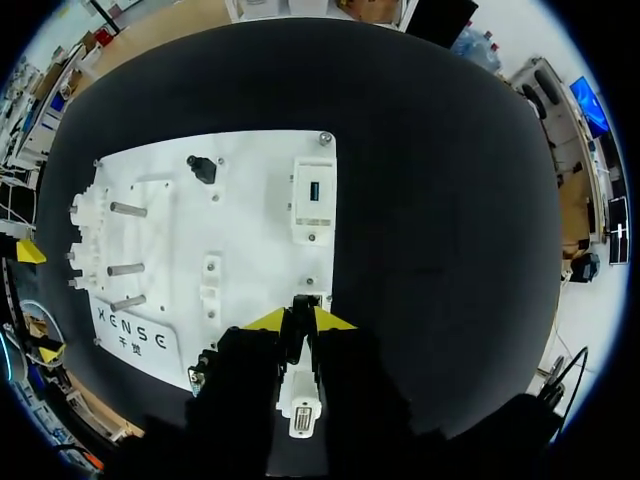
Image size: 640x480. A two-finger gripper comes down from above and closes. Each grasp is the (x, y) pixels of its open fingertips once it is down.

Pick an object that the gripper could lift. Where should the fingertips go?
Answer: [[278, 197], [349, 198]]

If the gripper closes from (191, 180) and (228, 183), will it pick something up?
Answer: Yes

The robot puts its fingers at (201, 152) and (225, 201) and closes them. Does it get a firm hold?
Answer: Yes

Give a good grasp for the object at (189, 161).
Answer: [[191, 172], [232, 177]]

